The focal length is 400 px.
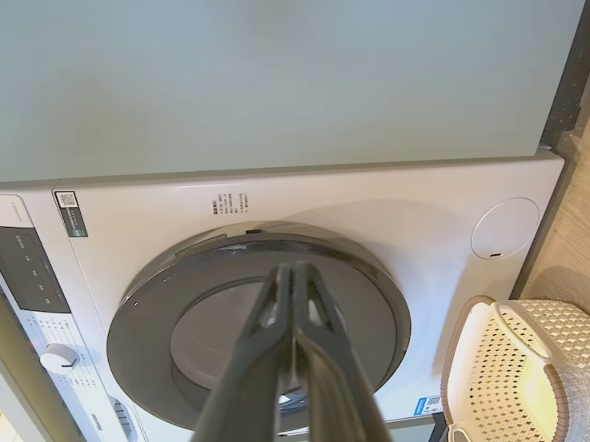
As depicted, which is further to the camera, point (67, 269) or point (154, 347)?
point (154, 347)

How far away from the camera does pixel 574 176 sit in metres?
0.58

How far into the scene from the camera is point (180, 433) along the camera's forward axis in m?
0.76

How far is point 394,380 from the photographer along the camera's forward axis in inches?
30.21

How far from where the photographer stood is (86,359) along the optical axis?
2.029 ft

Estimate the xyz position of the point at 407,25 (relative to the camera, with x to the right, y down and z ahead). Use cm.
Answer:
(12.5, -21.8, 43.3)

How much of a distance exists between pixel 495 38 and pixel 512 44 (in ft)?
0.08

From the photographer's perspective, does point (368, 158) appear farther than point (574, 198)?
No

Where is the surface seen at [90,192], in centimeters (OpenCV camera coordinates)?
(-24.4, -3.4, 46.8)

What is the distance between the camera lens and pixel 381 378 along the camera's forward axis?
27.49 inches

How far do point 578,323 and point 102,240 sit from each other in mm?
646

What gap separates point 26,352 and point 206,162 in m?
0.44

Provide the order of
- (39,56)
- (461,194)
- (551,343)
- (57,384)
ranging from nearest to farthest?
(39,56) < (551,343) < (461,194) < (57,384)

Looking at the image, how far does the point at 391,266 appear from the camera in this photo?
610 mm

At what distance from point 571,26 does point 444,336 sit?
0.52m

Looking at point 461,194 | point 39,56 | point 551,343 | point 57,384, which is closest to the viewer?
point 39,56

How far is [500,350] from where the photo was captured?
0.67m

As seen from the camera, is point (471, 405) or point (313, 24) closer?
point (313, 24)

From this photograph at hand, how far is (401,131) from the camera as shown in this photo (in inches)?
19.58

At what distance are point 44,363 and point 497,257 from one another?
74.2 centimetres

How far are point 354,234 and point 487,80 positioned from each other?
0.26 m

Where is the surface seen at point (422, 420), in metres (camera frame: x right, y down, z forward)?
(0.290, 0.458, 0.882)

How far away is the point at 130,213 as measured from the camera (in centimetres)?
49.7
